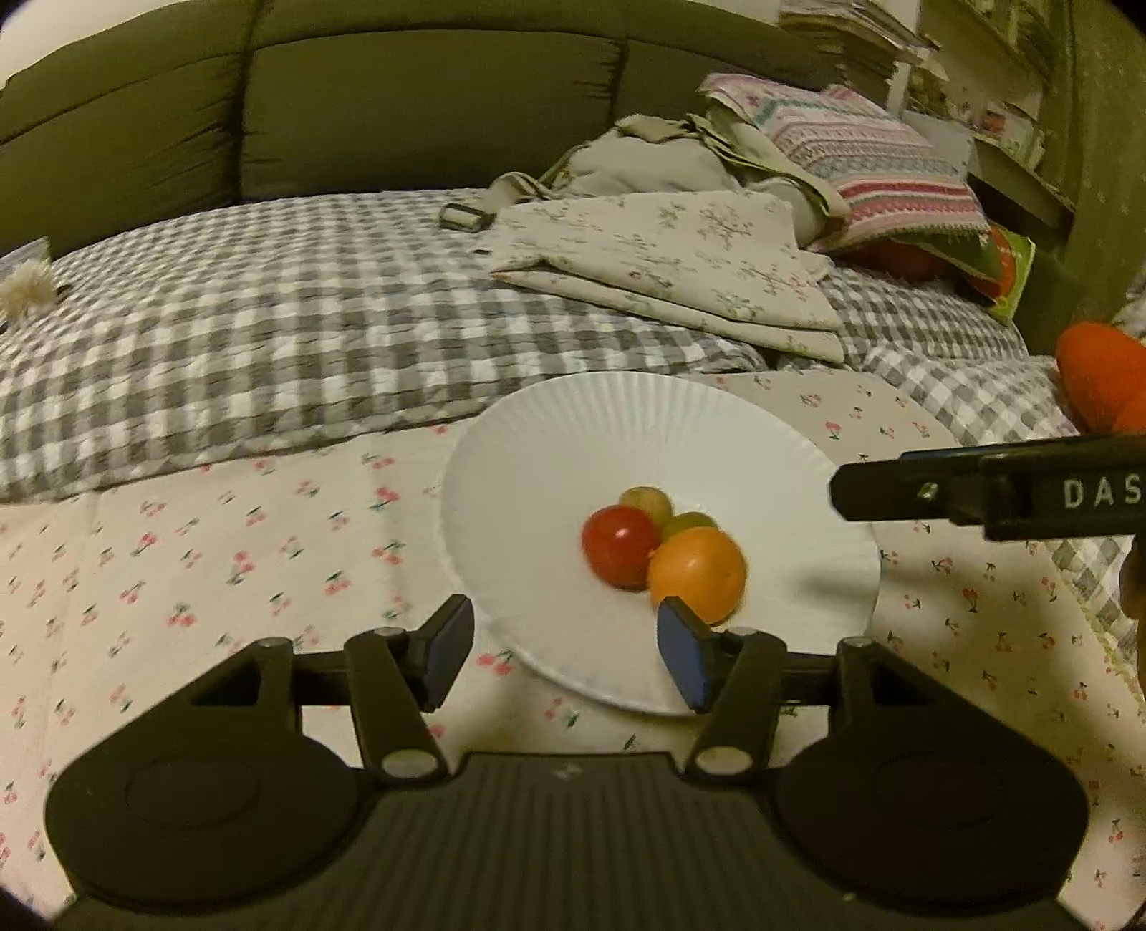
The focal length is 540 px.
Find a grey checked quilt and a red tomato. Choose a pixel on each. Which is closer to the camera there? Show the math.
Grey checked quilt: pixel (304, 321), depth ≈ 30.8 cm
Red tomato: pixel (618, 538), depth ≈ 23.2 cm
Depths: 23.2 < 30.8
Closer to the camera: red tomato
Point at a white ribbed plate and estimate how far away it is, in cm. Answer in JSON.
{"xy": [555, 454], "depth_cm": 28.6}
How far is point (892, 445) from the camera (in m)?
0.34
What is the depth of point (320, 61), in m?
0.54
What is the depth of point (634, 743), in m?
0.19
